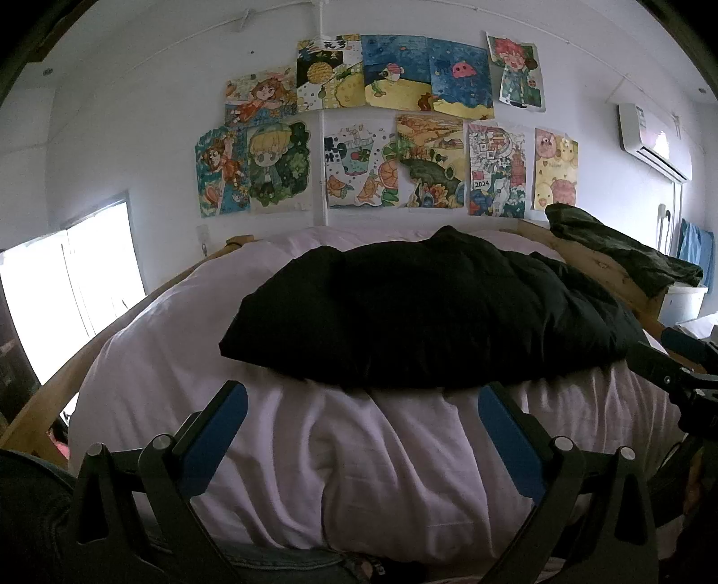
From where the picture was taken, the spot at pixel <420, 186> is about 92.0 cm away.
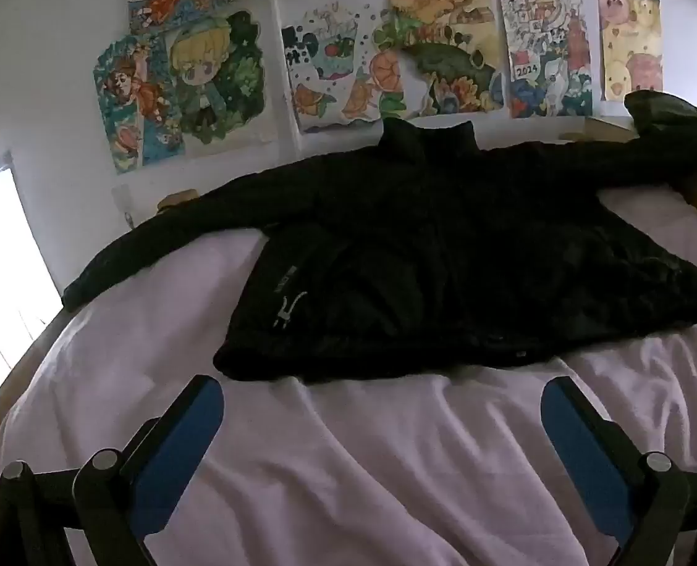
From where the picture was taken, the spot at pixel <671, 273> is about 24.2 cm away.
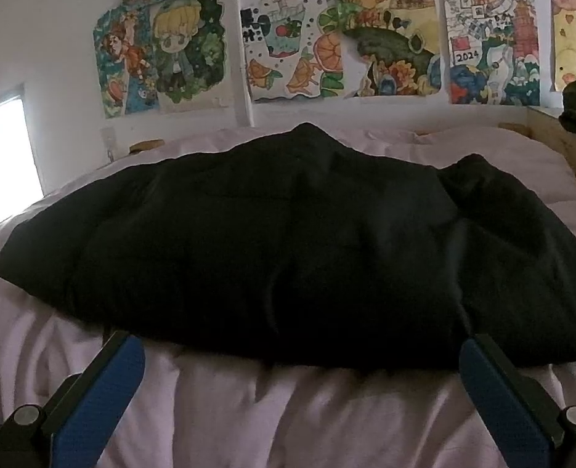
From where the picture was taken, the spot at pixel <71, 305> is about 27.1 cm away.
